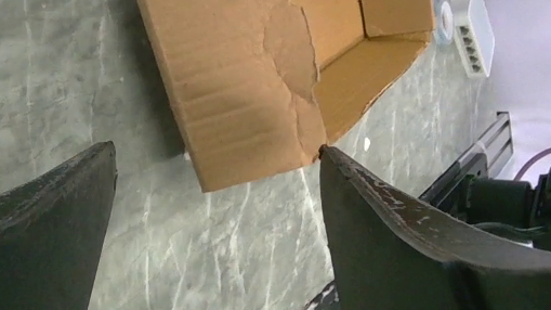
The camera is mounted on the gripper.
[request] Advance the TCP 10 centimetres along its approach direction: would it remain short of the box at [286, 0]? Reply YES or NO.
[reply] NO
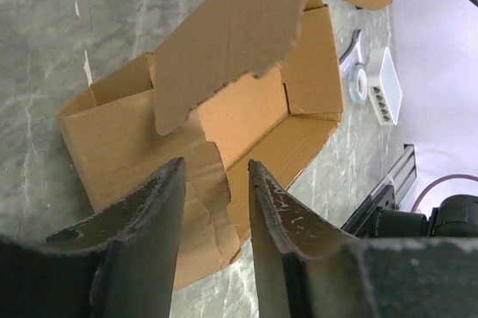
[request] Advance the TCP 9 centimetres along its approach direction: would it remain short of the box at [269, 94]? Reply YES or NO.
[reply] YES
